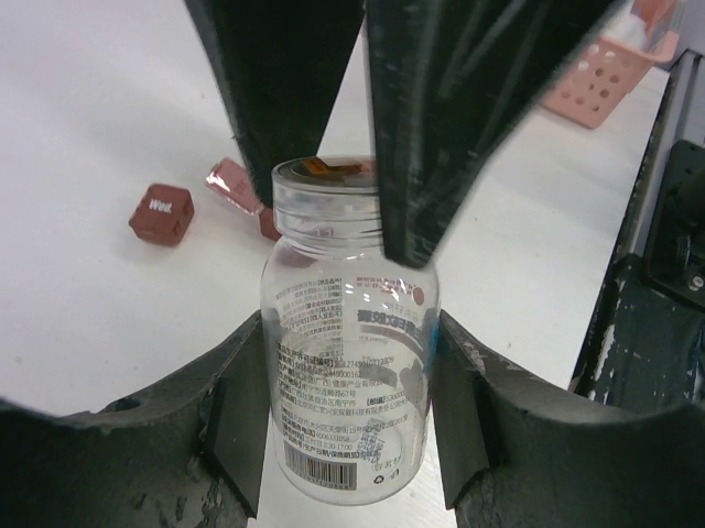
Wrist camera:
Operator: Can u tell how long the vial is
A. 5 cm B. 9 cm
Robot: B
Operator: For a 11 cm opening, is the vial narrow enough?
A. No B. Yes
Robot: B
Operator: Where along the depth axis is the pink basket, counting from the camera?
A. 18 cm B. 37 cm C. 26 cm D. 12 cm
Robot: B
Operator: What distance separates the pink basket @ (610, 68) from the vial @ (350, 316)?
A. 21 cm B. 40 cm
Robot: B
